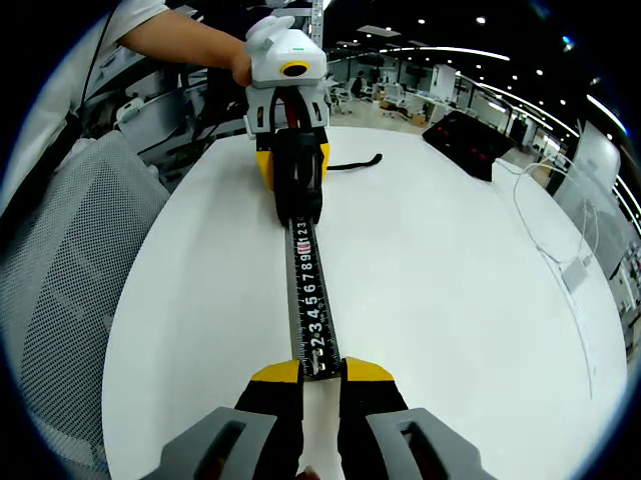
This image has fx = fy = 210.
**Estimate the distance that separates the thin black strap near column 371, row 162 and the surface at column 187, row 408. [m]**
The distance is about 0.376 metres.

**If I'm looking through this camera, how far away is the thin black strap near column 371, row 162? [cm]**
It's roughly 31.3 centimetres from the lens.

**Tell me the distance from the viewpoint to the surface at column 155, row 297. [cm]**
Depth: 14.8 centimetres.

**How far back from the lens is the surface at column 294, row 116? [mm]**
The surface at column 294, row 116 sits about 228 millimetres away.

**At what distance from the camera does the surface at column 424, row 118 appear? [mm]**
Estimated at 3071 millimetres.

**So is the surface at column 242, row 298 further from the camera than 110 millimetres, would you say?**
Yes

